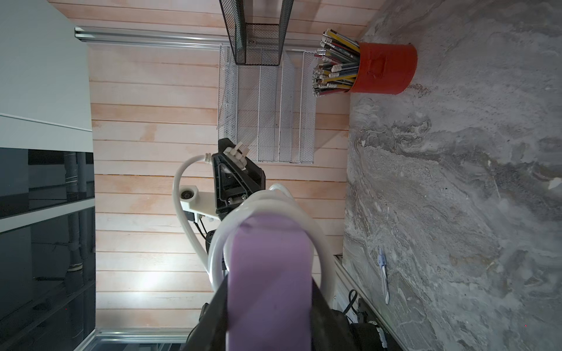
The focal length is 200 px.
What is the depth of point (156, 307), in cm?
76.0
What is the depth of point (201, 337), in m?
0.063
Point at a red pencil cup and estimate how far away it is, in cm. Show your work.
Pixel: (389, 61)
Edges: (358, 67), (415, 70)
Apparent size = sqrt((415 - 358)^2 + (70 - 67)^2) = 57 px
Physical size: about 11.3 cm
Distance from the camera = focal length * physical size / apparent size = 200 * 11.3 / 57 = 39.6 cm
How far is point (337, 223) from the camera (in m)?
0.747
